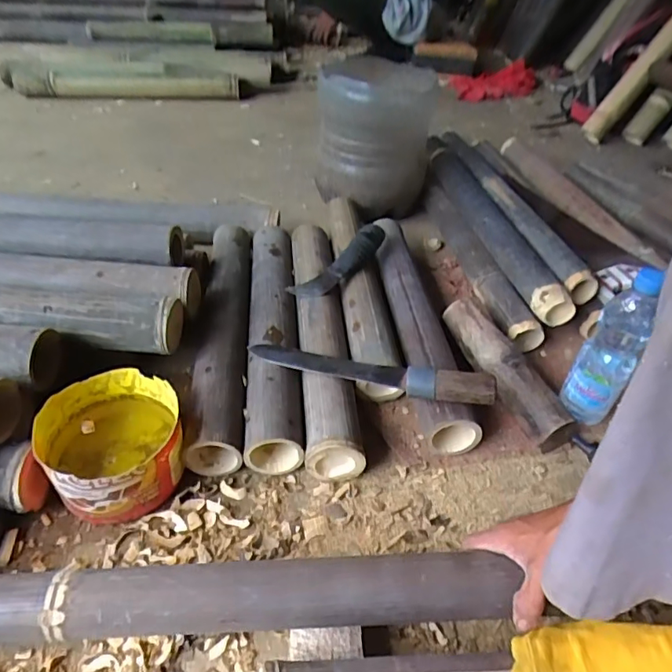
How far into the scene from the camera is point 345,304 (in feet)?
2.533

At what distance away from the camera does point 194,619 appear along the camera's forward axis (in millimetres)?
442

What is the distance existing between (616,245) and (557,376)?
25.3 cm

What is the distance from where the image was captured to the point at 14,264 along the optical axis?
2.332 feet

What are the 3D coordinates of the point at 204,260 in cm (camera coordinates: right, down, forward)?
(-21.6, -12.4, 83.7)

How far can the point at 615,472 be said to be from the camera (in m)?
0.251

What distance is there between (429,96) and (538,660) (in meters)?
0.862

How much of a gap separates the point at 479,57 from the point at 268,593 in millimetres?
1530

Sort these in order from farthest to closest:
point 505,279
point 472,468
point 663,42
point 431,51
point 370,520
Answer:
point 431,51, point 663,42, point 505,279, point 472,468, point 370,520

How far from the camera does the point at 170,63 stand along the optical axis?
1924mm

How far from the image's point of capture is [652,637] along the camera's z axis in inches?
15.43

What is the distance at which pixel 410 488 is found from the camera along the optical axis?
625 millimetres

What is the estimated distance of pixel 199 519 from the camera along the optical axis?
1.902 ft

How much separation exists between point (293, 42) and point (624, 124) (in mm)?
1094

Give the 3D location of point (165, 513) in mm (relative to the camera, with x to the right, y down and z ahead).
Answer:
(-194, 202, 580)

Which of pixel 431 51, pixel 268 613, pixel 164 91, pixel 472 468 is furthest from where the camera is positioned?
pixel 164 91

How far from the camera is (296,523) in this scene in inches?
22.95

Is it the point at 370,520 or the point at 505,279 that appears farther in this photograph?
the point at 505,279

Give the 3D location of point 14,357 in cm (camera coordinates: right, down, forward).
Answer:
(-36.5, 2.4, 57.9)

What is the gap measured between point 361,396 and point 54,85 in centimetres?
167.6

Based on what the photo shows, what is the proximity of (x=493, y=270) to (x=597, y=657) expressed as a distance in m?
0.576

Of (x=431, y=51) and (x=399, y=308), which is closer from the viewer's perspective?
(x=399, y=308)

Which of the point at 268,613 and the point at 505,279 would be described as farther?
the point at 505,279
